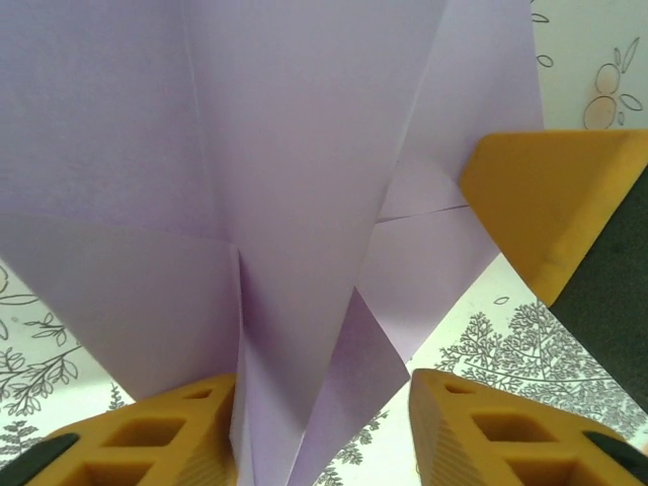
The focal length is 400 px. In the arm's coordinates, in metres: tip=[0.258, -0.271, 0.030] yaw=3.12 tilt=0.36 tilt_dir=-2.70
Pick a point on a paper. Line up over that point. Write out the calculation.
Paper: at (167, 147)
Going straight down, the gripper lands at: (327, 391)
Error right in the image: about -0.029 m
Error up in the image: about 0.056 m
Image right, in the arm's axes = (cos(yaw), sin(yaw)) = (cos(3.12), sin(3.12)) = (-1.000, 0.022)
Image up, in the arm's axes = (-sin(yaw), cos(yaw)) = (-0.022, -1.000)
Move = error right * image right + error up * image up = -0.029 * (-1.000, 0.022) + 0.056 * (-0.022, -1.000) = (0.028, -0.057) m
Target = tip + move = (0.258, -0.271) + (0.028, -0.057) = (0.286, -0.328) m
Distance to move = sqrt(0.028^2 + (-0.057)^2) = 0.064 m
Lined up already (within 0.02 m)? 0.064 >= 0.02, so no
